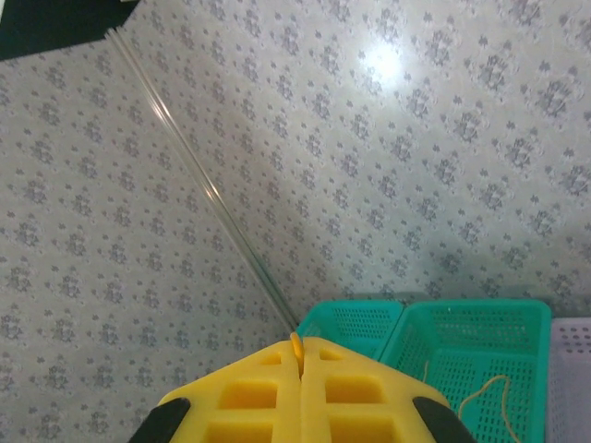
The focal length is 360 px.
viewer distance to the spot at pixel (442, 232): 69.6 cm
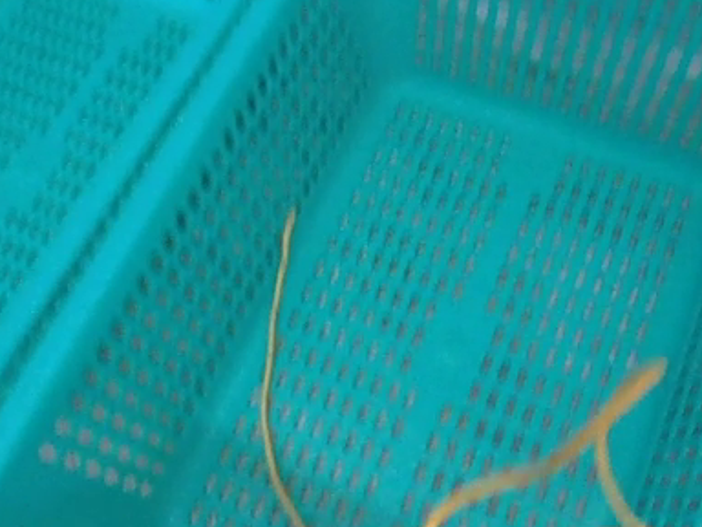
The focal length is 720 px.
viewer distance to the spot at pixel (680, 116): 35.8 cm
